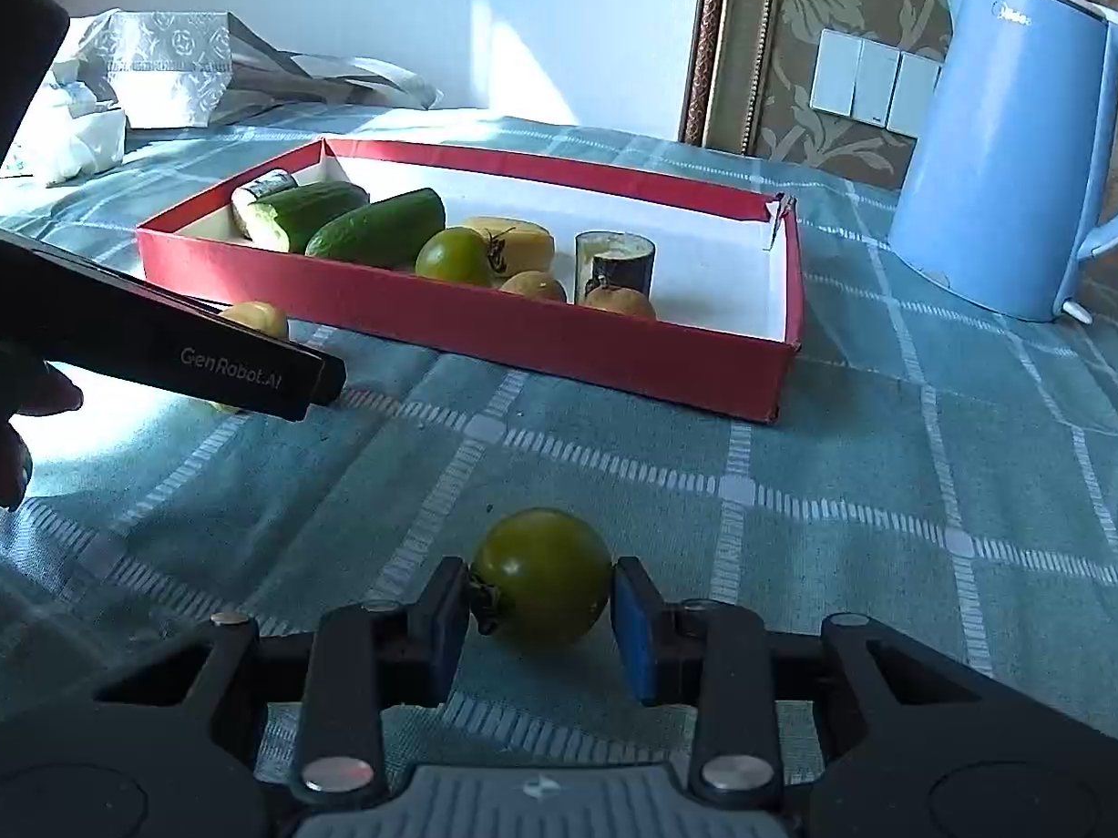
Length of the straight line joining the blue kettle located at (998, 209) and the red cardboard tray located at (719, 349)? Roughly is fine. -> Roughly 29 cm
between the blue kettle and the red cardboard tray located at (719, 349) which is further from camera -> The blue kettle
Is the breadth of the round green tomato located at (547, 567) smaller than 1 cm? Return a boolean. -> False
